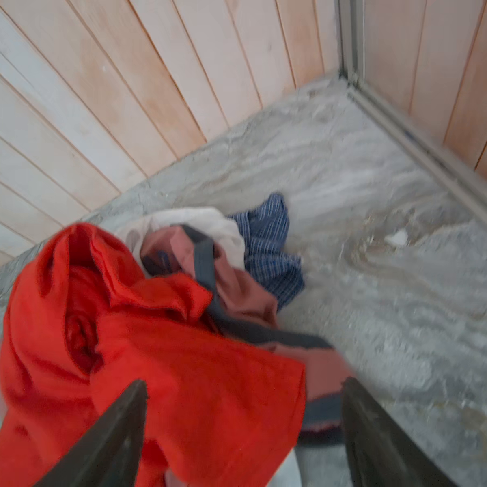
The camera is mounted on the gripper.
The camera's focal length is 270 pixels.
[request] In a straight line, how far is the bright red garment at pixel (133, 337) from the fingertips? Roughly is fine. Spell it out.
[reply] four inches
